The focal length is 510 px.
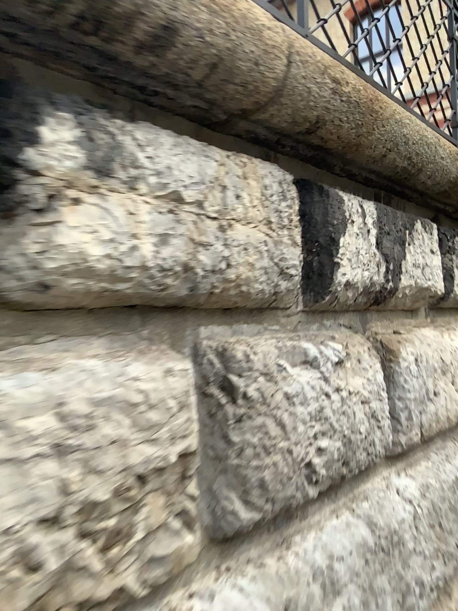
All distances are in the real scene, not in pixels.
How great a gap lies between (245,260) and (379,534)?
78cm

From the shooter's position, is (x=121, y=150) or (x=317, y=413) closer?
(x=121, y=150)

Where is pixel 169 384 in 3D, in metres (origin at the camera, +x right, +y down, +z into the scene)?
(-0.10, 0.14, 0.83)

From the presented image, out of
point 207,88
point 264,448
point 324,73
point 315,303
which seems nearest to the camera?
point 207,88

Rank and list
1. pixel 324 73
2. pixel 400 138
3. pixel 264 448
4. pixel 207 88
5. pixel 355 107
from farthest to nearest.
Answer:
pixel 400 138 > pixel 355 107 > pixel 324 73 > pixel 264 448 > pixel 207 88

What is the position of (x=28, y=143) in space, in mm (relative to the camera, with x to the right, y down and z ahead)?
(-282, -220, 719)

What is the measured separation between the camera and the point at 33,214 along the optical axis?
0.70m

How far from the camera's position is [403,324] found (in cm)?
173

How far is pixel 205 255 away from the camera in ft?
3.05

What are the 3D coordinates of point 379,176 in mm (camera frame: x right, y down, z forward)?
(487, -393, 1637)

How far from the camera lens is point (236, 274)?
3.32 feet

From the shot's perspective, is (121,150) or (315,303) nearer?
(121,150)

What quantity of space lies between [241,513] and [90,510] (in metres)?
0.37

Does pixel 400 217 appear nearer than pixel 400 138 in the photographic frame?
No

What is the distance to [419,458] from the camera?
1.61m

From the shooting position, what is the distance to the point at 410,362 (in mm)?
1604

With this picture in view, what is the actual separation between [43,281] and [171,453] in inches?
13.2

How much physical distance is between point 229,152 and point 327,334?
556 mm

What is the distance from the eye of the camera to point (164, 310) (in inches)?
38.9

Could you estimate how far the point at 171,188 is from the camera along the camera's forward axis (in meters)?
0.89

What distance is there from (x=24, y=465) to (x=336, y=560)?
78cm

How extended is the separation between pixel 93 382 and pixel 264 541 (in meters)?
0.57

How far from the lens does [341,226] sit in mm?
1336
